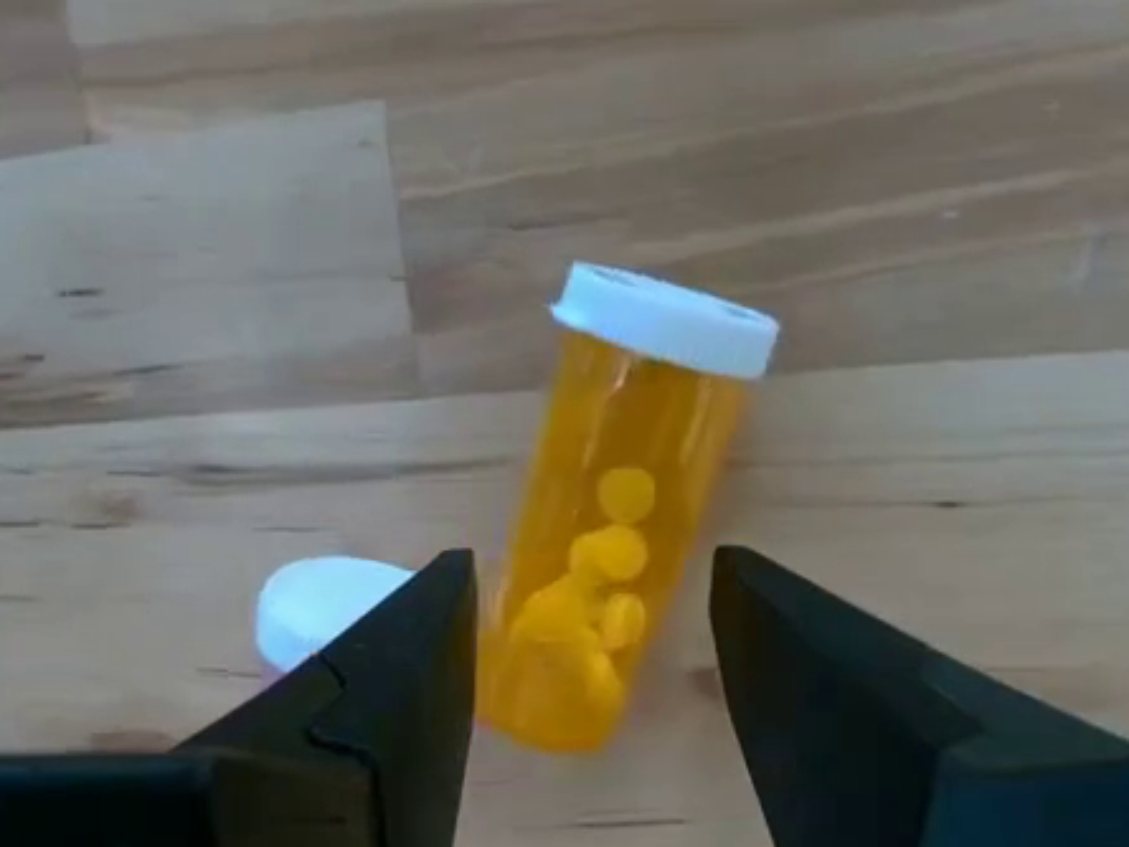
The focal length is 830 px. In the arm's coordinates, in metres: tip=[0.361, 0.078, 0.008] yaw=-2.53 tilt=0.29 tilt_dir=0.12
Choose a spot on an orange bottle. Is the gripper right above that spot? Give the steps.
Orange bottle: at (607, 554)
Going straight down, the gripper lands at: (608, 578)
Gap right in the picture ≈ 0.000 m
Gap up in the picture ≈ 0.006 m
Picture right, in the arm's axes = (cos(yaw), sin(yaw)) = (cos(-2.53), sin(-2.53)) = (-0.819, -0.574)
Picture up, in the arm's axes = (-sin(yaw), cos(yaw)) = (0.574, -0.819)
Move = gap right × picture right + gap up × picture up = 0.000 × (-0.819, -0.574) + 0.006 × (0.574, -0.819) = (0.003, -0.005) m
New position = tip + move = (0.361, 0.078) + (0.003, -0.005) = (0.364, 0.073) m
Length of the move = √(0.003² + (-0.005)²) = 0.006 m
Lined up (within 0.02 m)? 0.006 < 0.02, so yes
